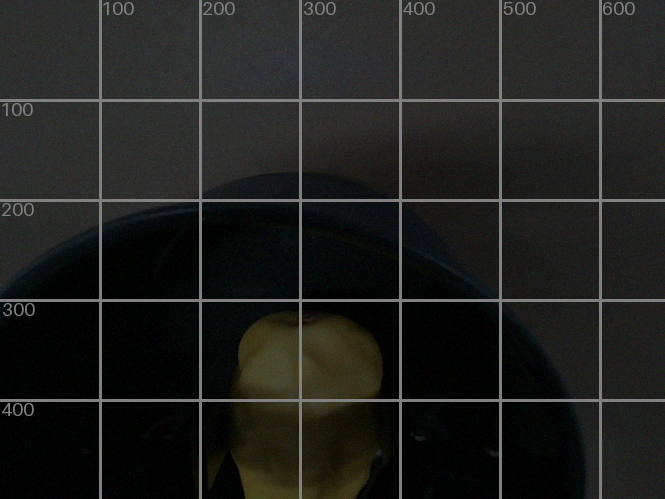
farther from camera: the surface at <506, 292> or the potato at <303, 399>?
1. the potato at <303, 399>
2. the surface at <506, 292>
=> 2
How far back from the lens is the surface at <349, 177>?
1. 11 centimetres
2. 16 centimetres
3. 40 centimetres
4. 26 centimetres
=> 2
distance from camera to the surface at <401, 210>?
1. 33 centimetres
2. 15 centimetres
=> 2
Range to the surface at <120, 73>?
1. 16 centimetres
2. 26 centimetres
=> 1
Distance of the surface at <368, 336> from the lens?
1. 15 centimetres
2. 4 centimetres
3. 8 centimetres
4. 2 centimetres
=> 1
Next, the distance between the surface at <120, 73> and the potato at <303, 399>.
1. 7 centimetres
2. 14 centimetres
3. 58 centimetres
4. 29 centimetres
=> 2
